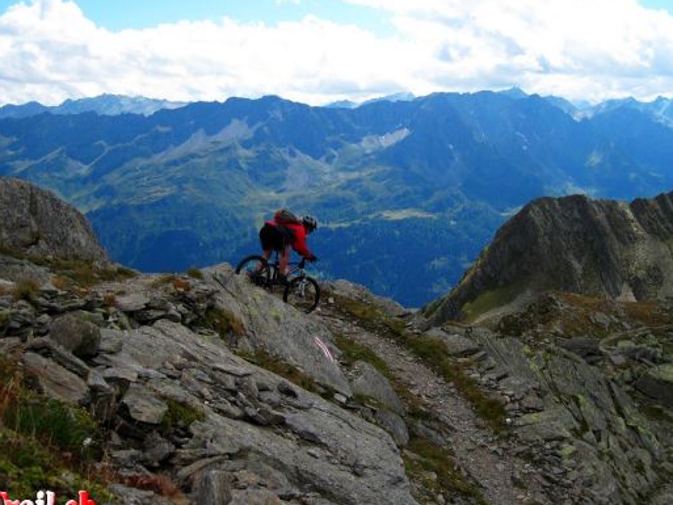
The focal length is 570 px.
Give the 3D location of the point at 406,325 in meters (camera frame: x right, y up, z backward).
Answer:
(4.05, -4.27, -33.31)

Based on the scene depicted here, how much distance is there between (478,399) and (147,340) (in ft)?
55.9

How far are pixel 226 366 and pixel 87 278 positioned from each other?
10611mm

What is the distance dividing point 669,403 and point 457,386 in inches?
854

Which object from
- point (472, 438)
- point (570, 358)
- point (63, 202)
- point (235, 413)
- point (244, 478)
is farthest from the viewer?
point (63, 202)

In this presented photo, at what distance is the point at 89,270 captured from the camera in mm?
25258

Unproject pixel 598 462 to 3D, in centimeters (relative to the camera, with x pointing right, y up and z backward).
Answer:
(1134, -907, -2462)

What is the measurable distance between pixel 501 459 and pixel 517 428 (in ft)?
9.12

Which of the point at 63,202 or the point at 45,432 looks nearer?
the point at 45,432

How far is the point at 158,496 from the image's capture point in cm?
893

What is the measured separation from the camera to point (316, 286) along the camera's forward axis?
2706cm

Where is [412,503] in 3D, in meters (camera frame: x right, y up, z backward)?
(1.84, -6.04, -13.93)

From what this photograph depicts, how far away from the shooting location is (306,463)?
1295 cm

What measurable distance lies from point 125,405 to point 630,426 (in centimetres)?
3120

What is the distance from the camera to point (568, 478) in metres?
22.0

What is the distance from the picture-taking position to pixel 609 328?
55.6 metres

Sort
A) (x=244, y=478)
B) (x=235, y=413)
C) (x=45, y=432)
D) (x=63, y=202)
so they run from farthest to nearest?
1. (x=63, y=202)
2. (x=235, y=413)
3. (x=244, y=478)
4. (x=45, y=432)

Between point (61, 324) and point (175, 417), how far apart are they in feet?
10.5

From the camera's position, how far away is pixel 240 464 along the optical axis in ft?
36.7

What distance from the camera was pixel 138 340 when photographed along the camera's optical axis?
48.8 ft

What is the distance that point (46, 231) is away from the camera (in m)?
46.1

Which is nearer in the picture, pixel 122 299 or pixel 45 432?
pixel 45 432

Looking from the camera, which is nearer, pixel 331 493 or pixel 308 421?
pixel 331 493
